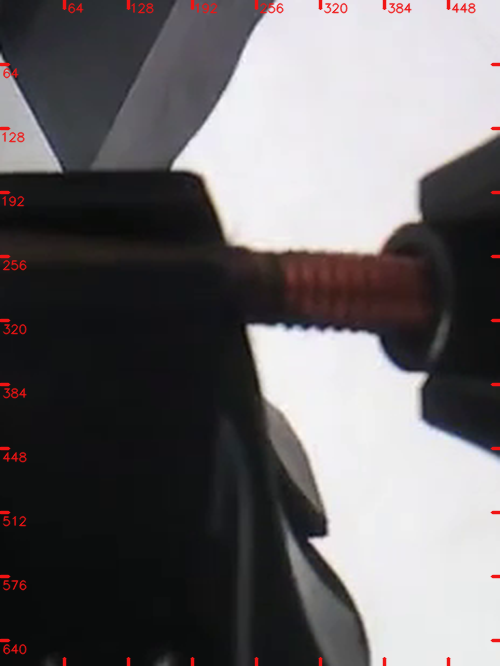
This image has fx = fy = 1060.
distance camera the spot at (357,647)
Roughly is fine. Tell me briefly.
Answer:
Depth: 5 inches.
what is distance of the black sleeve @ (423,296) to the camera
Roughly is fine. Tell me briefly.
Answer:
Estimated at 4 inches.
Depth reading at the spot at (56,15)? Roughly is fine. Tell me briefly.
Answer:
That's 47 inches.
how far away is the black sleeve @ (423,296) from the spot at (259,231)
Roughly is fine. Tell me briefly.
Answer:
Close to 19 inches.
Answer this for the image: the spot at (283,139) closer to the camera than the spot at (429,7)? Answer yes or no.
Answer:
no
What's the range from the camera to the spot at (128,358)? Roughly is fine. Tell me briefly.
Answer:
Roughly 4 inches.
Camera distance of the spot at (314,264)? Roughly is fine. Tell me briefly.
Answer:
Somewhere near 4 inches.
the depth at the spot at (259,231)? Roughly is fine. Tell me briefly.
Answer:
Looks like 23 inches.
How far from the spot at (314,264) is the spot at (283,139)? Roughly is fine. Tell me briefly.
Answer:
Somewhere around 18 inches.
